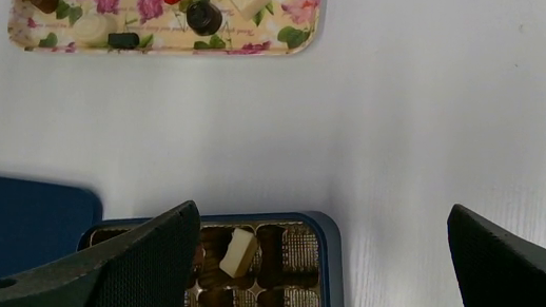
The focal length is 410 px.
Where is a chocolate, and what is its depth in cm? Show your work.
Pixel: (205, 18)
Opposite edges: (190, 4), (216, 30)
Size in pixels = sqrt((216 - 190)^2 + (30 - 4)^2) = 37 px
Actual size: about 2.9 cm
Depth = focal length * actual size / size in pixels = 410 * 2.9 / 37 = 32.1 cm
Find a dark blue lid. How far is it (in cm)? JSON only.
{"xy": [38, 218], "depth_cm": 36.7}
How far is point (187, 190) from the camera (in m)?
0.343
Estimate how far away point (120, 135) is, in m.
0.360
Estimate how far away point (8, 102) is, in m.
0.387
